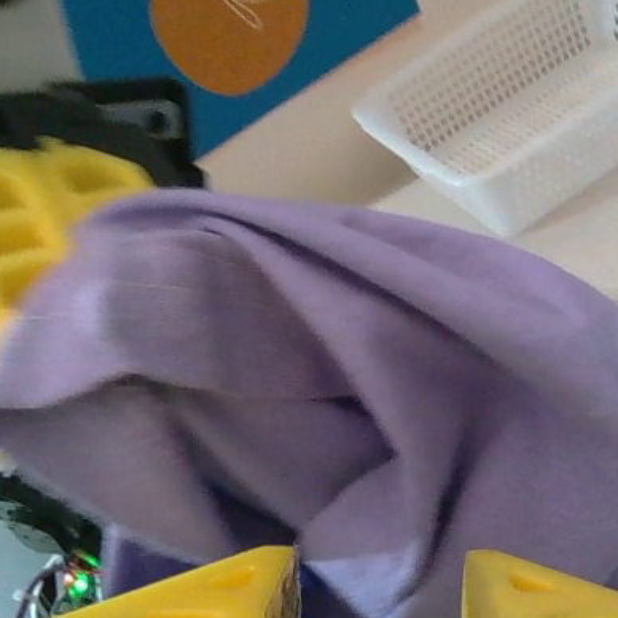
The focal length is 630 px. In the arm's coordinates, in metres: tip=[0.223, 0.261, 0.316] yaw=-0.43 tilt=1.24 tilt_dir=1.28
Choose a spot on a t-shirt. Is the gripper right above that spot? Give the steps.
T-shirt: pixel (392, 371)
Spot straight below the gripper: (406, 603)
Gap right in the image ≈ 0.008 m (as if seen from straight overhead; perspective puts the point's pixel left of the landing spot)
Gap up in the image ≈ 0.026 m
Image right, in the arm's axes = (cos(yaw), sin(yaw)) = (cos(-0.43), sin(-0.43)) = (0.909, -0.417)
Image up, in the arm's axes = (-sin(yaw), cos(yaw)) = (0.417, 0.909)
Move = gap right × image right + gap up × image up = 0.008 × (0.909, -0.417) + 0.026 × (0.417, 0.909) = (0.018, 0.020) m
Goal = tip + move = (0.223, 0.261) + (0.018, 0.020) = (0.241, 0.281) m
Distance to move = √(0.018² + 0.020²) = 0.027 m
Lined up (within 0.02 m)? 0.027 ≥ 0.02, so no
